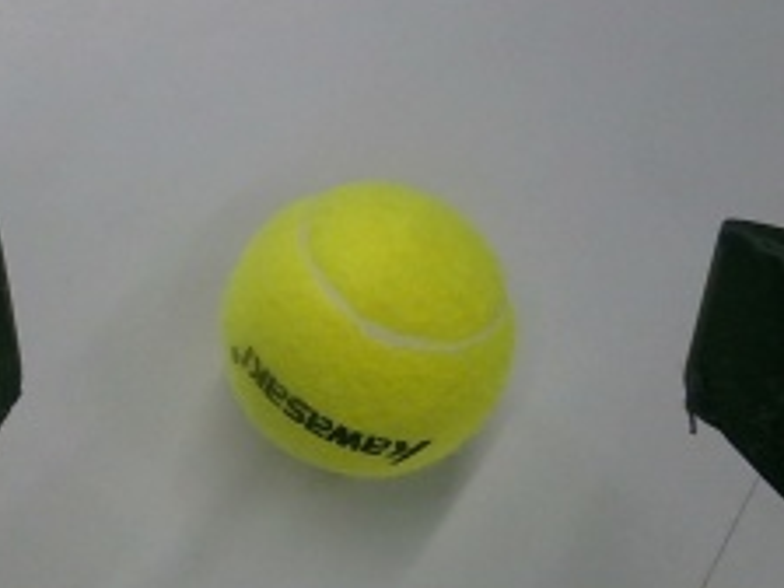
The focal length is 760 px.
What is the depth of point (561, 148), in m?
0.256
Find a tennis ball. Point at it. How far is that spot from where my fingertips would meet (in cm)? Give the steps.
Where the fingertips would meet: pixel (337, 285), depth ≈ 10.8 cm
Tennis ball: pixel (369, 316), depth ≈ 14.6 cm
Forward = object depth - fingertip depth = 14.6 - 10.8 = 3.8 cm
Right of the fingertips ≈ 0.8 cm
Down from the fingertips ≈ 0.4 cm
Total distance = √(forward² + right² + down²) = √(3.8² + 0.8² + 0.4²) = 3.9 cm
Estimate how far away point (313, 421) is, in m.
0.154
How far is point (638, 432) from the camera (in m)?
0.209
